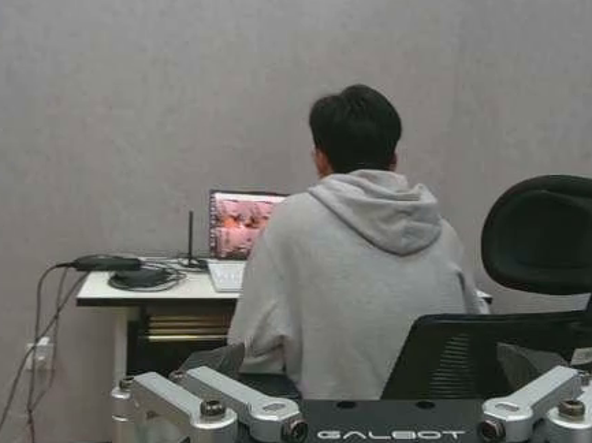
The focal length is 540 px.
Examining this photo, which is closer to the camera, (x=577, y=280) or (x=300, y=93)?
(x=577, y=280)

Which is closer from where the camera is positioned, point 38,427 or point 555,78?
point 555,78

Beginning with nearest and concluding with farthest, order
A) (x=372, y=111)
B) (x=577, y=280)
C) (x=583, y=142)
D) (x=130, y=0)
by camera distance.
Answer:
(x=577, y=280) → (x=372, y=111) → (x=583, y=142) → (x=130, y=0)

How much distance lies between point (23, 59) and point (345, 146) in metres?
1.178

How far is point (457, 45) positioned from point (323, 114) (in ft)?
3.895

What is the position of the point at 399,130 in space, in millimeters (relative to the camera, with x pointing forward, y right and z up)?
(1098, 216, 188)

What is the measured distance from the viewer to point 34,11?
1699mm

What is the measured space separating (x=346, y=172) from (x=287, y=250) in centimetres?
23.0

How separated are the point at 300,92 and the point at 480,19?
2.300 feet

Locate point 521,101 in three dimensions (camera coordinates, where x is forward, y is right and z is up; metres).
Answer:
(1.636, 0.712, 0.378)

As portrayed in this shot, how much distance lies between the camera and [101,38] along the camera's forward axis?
68.85 inches

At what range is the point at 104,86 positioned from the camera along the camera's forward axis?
5.807 ft

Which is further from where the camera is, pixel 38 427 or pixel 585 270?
pixel 38 427

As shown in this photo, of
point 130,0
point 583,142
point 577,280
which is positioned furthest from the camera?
point 130,0

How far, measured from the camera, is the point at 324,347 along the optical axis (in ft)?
3.003

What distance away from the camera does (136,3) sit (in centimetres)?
175.6

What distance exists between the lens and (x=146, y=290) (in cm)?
142.4

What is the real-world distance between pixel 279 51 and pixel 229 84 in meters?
0.210

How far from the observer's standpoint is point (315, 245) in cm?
92.5

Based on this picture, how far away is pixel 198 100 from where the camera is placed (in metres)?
1.840

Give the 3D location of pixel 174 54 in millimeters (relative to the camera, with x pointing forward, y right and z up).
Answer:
(1802, -392, 547)

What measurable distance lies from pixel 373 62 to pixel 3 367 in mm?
1629

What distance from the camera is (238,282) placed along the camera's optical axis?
1517 mm
